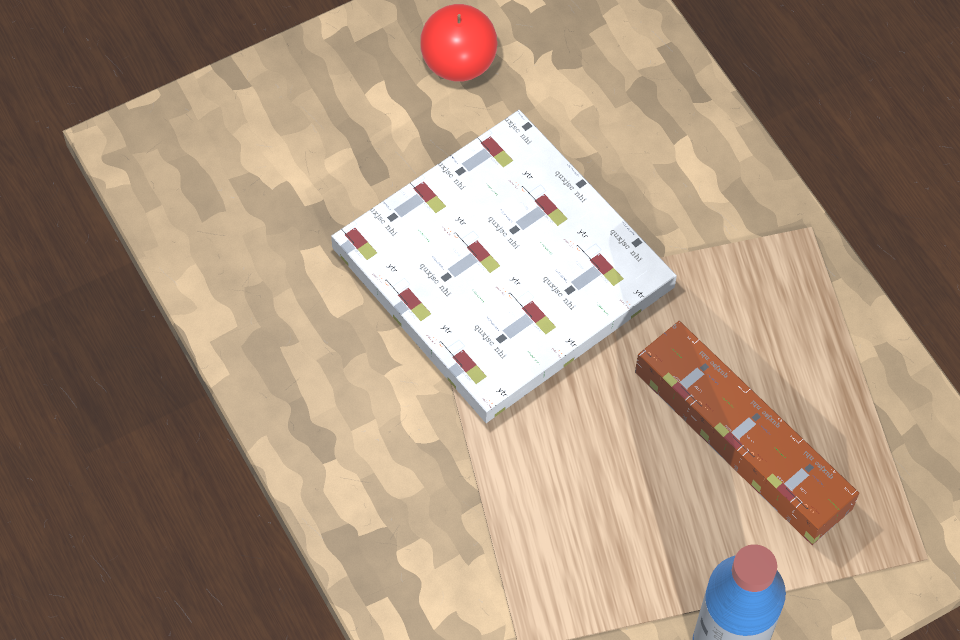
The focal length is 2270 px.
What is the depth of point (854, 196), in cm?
267.7
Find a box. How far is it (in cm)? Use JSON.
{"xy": [746, 432], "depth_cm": 175.0}
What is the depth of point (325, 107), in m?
1.924
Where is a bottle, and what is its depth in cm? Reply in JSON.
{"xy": [742, 598], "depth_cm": 157.7}
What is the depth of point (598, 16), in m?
1.971
